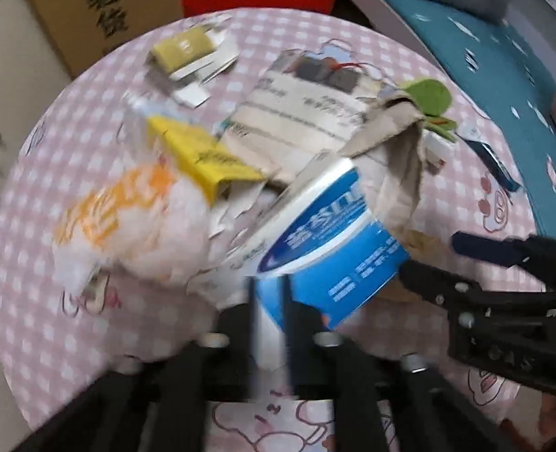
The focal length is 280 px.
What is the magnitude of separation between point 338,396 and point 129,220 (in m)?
0.11

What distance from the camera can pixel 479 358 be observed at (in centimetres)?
8.5

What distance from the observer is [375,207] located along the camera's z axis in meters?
0.18

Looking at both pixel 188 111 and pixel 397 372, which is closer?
pixel 397 372

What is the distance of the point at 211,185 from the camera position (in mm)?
126

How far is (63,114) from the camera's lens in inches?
7.95

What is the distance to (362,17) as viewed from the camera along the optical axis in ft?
4.15

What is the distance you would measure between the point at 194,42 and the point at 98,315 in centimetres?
22.6

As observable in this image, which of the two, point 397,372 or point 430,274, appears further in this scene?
point 430,274

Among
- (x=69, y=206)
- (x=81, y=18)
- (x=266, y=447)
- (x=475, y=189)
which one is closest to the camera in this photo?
(x=266, y=447)

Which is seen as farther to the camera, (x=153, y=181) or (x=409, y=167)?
(x=409, y=167)

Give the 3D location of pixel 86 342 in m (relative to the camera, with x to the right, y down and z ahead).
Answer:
(-0.137, 0.087, 0.157)

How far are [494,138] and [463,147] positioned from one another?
2.56 inches

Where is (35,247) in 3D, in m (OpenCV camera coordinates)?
(-0.200, 0.021, 0.168)

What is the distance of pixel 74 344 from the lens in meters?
0.15

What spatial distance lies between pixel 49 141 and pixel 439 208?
14.18 inches

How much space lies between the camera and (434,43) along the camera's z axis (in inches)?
28.00

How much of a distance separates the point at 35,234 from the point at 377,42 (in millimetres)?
399

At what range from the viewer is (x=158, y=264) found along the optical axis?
12.3cm

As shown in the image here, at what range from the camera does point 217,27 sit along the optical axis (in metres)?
0.20

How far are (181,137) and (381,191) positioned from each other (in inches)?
5.08

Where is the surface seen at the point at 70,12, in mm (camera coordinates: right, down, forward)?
(-613, -630, 477)

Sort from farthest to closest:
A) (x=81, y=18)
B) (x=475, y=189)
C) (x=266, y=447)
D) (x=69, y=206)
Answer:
(x=81, y=18)
(x=475, y=189)
(x=69, y=206)
(x=266, y=447)
